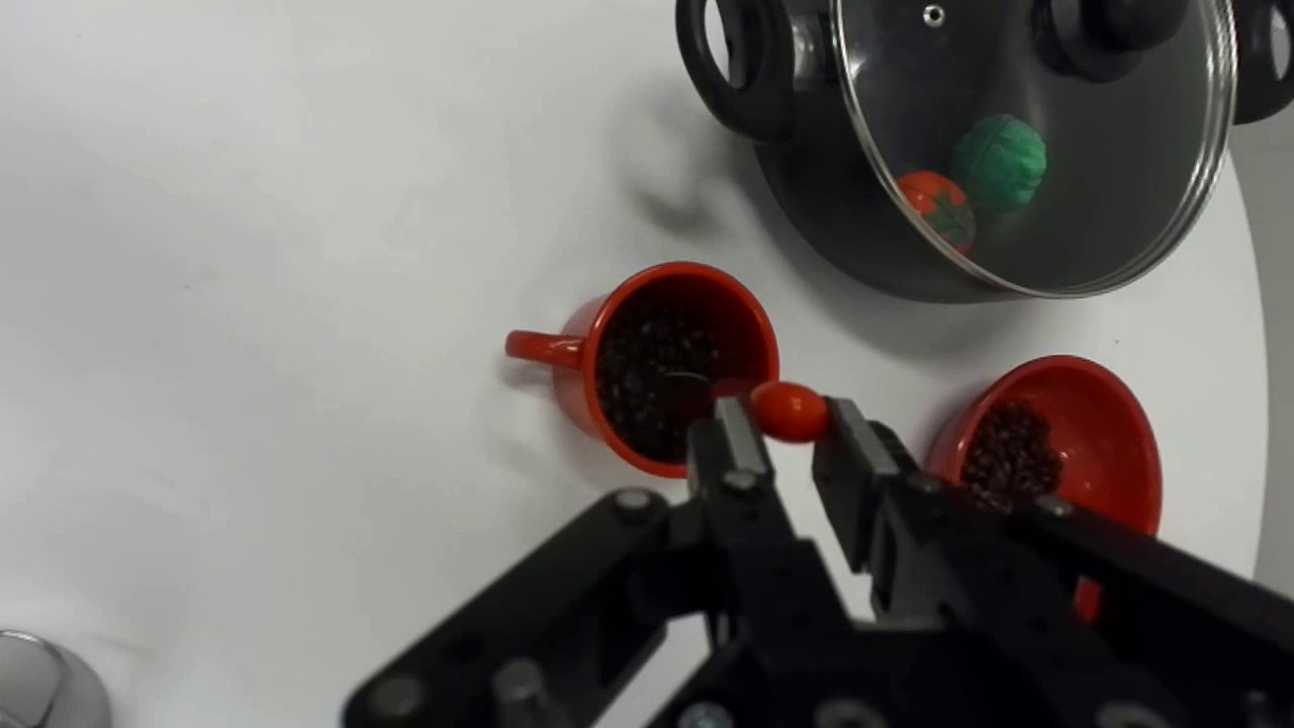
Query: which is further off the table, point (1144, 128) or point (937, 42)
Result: point (937, 42)
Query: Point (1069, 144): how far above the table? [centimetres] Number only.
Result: 3.3
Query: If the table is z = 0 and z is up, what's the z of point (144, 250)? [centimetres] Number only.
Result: 0.0
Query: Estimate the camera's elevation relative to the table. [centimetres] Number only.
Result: 37.5
